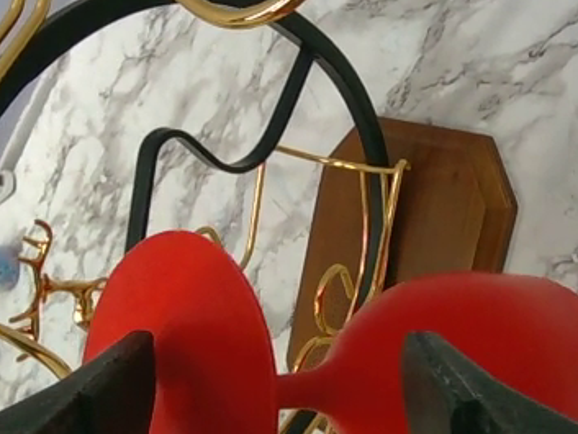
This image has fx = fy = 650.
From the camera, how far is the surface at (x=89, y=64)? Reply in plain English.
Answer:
About 0.665 meters from the camera.
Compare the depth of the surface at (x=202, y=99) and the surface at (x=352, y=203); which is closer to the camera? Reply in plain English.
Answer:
It looks like the surface at (x=352, y=203) is nearer.
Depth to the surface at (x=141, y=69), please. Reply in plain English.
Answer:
It's about 0.604 meters away.
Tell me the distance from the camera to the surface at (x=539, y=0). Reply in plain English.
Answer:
0.356 meters from the camera.
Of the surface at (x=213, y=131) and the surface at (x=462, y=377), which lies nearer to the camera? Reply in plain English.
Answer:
It looks like the surface at (x=462, y=377) is nearer.
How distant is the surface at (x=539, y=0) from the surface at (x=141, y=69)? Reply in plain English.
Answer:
~0.368 meters
